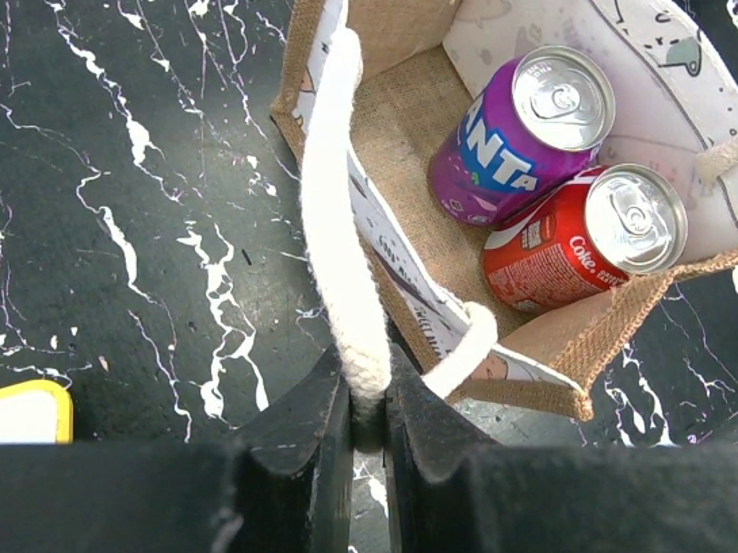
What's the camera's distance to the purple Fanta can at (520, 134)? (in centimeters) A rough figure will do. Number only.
24
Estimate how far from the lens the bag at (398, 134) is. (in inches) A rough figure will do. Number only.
14
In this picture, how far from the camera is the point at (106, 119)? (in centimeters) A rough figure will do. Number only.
32
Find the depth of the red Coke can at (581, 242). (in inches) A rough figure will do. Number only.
10
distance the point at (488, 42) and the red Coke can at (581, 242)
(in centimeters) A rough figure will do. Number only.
15
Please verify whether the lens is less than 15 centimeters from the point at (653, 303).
No
